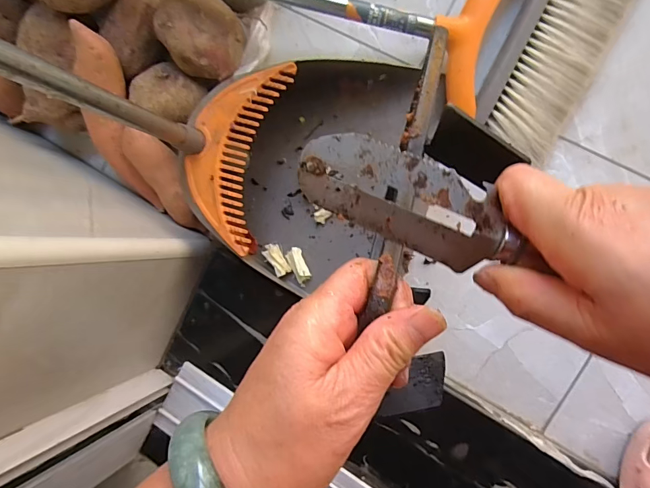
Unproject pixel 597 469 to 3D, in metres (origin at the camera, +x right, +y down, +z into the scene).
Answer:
(0.276, 0.228, 0.399)

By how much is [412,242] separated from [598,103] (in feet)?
1.146

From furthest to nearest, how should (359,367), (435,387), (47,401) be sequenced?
(47,401)
(435,387)
(359,367)

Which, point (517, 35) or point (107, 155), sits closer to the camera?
point (517, 35)

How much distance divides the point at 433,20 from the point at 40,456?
19.98 inches

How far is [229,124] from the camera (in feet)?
1.344

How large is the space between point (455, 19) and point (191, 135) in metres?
0.277

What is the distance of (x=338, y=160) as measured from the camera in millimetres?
182

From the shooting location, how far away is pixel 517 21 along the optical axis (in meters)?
0.401

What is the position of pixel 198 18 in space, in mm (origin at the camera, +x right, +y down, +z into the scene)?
(-128, -230, 437)

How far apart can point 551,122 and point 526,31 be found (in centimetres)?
9.1

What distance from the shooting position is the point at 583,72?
38.8 centimetres

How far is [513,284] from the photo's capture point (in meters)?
0.163

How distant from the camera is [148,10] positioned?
464 mm

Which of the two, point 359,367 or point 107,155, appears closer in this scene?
point 359,367

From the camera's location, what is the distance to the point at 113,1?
0.464 metres

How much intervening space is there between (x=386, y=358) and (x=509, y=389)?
0.334m

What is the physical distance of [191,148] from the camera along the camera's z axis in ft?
1.333

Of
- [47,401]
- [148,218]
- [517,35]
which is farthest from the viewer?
[148,218]

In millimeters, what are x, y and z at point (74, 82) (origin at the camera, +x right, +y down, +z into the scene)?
(-158, -102, 276)

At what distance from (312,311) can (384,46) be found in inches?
15.11

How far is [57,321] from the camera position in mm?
320

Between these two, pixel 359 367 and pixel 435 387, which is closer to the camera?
pixel 359 367
